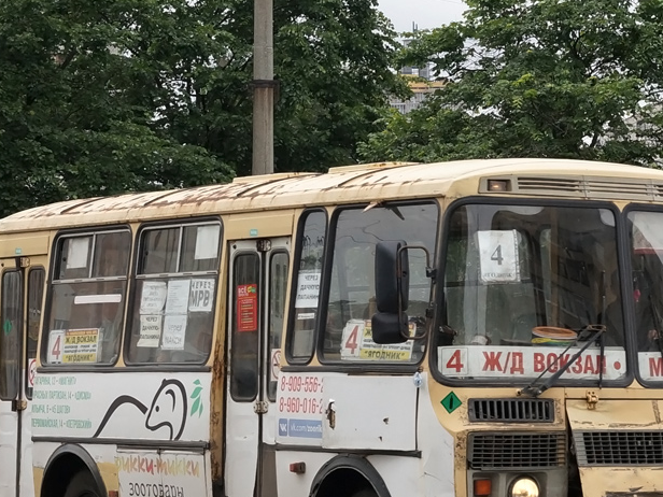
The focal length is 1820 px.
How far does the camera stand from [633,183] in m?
10.8

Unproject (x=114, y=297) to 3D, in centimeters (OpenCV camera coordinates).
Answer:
(-157, 36, 1328)

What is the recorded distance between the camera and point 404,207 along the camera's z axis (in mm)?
10636

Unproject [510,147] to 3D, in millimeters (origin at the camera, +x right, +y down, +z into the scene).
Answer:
(4109, -2308, 41827)

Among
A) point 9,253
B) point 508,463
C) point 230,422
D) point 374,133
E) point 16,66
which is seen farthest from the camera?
point 374,133

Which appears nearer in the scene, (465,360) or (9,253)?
(465,360)

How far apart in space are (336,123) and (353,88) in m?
1.21

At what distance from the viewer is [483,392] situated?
9.99 m

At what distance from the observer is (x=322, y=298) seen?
11.1 meters

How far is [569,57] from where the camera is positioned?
1715 inches

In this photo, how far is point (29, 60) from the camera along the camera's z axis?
40379 millimetres

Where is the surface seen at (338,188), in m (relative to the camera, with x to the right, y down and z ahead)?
(0.04, -0.37, 11.23)

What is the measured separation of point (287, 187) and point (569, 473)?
2.92m

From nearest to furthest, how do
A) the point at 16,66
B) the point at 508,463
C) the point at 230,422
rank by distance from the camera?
the point at 508,463 < the point at 230,422 < the point at 16,66

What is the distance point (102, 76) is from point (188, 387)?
3029 cm

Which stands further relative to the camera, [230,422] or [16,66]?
[16,66]

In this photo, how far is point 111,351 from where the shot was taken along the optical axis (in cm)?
1318

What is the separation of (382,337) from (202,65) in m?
41.2

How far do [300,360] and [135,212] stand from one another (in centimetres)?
253

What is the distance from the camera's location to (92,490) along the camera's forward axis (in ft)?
43.3

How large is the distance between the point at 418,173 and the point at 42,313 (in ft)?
14.5

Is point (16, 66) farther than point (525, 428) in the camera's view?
Yes

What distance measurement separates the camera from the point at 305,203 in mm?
11466
